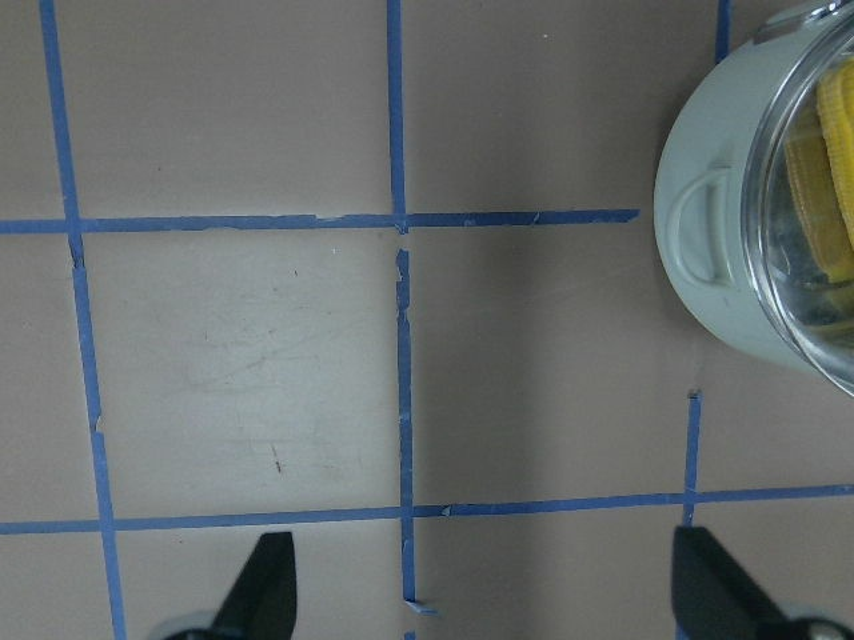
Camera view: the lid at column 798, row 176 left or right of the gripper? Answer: Right
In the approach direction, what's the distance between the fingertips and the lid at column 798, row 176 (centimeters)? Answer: Roughly 30.0 cm
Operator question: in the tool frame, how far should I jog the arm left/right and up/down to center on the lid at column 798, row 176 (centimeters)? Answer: 25.4 cm right, 13.2 cm up
